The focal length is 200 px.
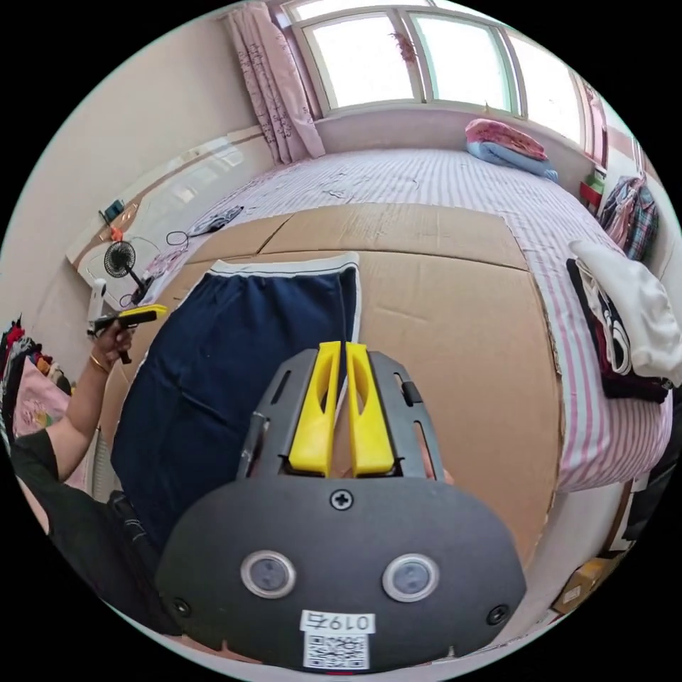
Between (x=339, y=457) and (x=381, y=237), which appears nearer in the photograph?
(x=339, y=457)

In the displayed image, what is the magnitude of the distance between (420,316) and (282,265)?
16.50 inches

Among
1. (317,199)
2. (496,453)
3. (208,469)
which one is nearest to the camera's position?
(496,453)

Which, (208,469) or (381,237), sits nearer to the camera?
(208,469)

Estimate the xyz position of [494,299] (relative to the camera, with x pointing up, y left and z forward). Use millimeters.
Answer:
(104, -336, 359)

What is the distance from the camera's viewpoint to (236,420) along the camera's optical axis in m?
0.341

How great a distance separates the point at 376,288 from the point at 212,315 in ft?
1.583

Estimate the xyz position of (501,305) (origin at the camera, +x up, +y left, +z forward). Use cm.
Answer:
(8.9, -34.5, 34.7)

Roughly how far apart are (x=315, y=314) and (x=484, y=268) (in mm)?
441

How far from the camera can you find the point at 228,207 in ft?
4.549

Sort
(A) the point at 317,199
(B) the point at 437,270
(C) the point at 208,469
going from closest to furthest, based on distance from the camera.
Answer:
1. (C) the point at 208,469
2. (B) the point at 437,270
3. (A) the point at 317,199

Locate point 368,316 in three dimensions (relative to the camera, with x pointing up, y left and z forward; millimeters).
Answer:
(62, -54, 405)

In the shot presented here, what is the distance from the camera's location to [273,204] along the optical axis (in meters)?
1.087

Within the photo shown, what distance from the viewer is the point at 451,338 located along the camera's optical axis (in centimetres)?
34.0

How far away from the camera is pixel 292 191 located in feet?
3.891

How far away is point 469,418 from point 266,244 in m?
0.842

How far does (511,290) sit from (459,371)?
10.51 inches

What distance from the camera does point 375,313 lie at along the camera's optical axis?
0.405m

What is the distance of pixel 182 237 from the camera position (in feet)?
4.159

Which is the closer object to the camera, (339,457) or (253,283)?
(339,457)

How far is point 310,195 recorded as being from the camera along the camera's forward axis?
1.034 m

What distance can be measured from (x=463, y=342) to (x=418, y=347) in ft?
0.289

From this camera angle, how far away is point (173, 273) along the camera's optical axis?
0.926 metres
